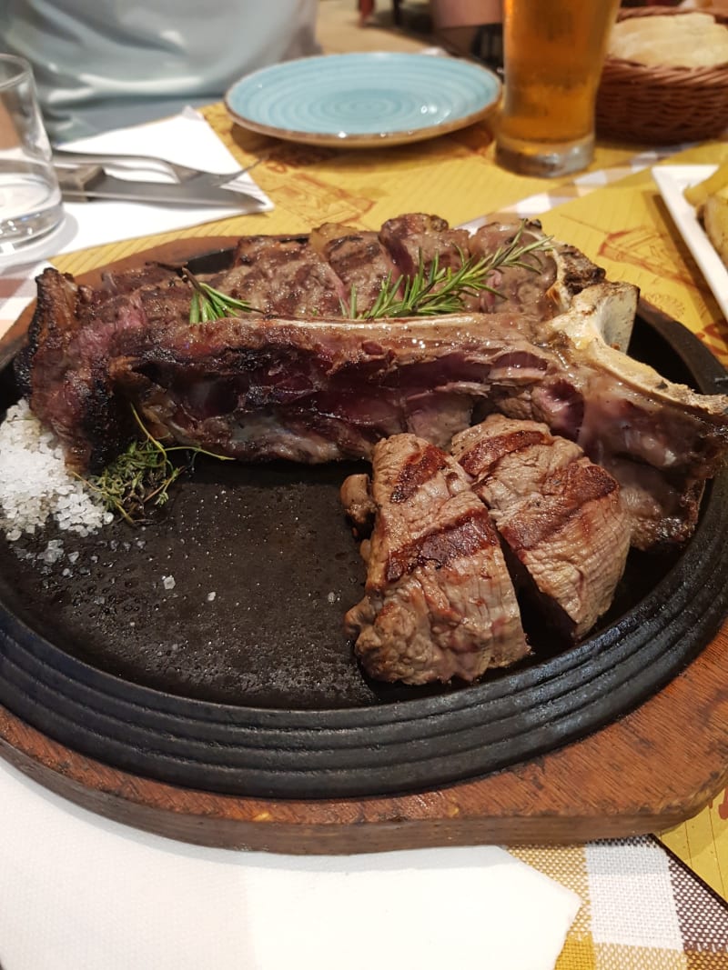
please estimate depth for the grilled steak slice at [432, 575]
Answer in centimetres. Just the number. 40.7
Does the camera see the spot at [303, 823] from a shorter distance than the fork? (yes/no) Yes.
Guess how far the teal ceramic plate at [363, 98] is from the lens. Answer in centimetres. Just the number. 74.8
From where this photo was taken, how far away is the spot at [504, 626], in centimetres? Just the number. 40.7
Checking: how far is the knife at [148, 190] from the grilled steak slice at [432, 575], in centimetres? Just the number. 37.0
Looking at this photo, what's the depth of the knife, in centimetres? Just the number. 66.2
